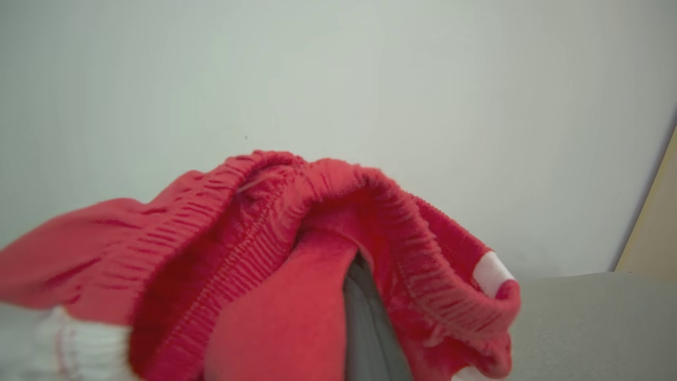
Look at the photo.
- Guess how far point [596, 34] is from the lens. Don't use digits.
- Sixty-two centimetres
- So is point [549, 116] further from the camera than 100 centimetres, would you say? Reply YES or NO.
- NO
- Please report the distance between the lens and point [508, 191]. Don't use digits.
- Seventy-two centimetres
- what depth is point [501, 153] at
Don't use digits.
- Sixty-eight centimetres
- Could you estimate how far point [403, 144] is from the camera? Don't use digits.
- Sixty-three centimetres
- what is distance between point [596, 34] and point [410, 67]
Don't use digits.
- Fifty-three centimetres
